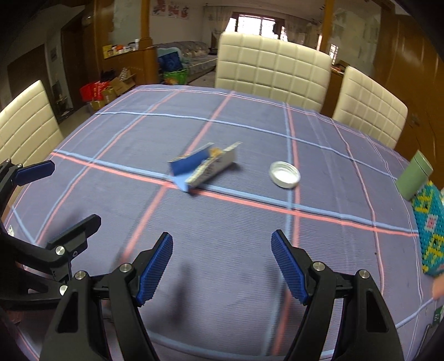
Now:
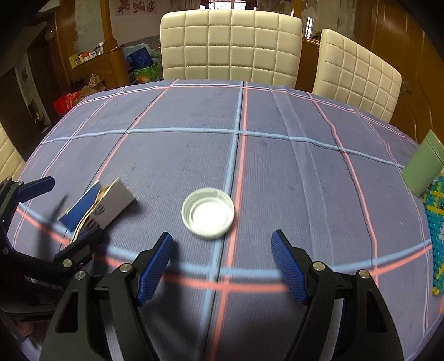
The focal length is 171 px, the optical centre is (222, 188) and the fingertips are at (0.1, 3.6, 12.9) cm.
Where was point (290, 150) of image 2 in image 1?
[321, 153]
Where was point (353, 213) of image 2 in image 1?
[360, 195]
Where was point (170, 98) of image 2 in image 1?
[235, 105]
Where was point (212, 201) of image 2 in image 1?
[284, 169]
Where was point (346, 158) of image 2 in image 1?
[355, 165]
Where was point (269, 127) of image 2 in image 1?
[307, 138]
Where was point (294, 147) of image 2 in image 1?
[323, 152]
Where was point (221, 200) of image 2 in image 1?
[289, 170]
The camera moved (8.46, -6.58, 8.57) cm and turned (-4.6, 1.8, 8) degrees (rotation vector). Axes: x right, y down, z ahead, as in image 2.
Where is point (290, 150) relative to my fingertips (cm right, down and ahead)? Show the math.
Same point in image 1: (321, 153)
Lens distortion: too large to triangulate
Estimated depth ≈ 18.9 cm
Right of the camera ≈ 8.2 cm
Down from the camera ≈ -4.6 cm
Offset = (right, down, depth) - fingertips = (8.2, -4.6, 18.9) - (0.1, 3.6, 12.9) = (8.1, -8.2, 6.0) cm
Between the fingers? no
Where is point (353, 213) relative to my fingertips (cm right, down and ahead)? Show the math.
Same point in image 1: (360, 195)
Lens distortion: too large to triangulate
Estimated depth ≈ 13.9 cm
Right of the camera ≈ 13.9 cm
Down from the camera ≈ 2.7 cm
Offset = (right, down, depth) - fingertips = (13.9, 2.7, 13.9) - (0.1, 3.6, 12.9) = (13.8, -0.9, 1.0) cm
Between the fingers? no
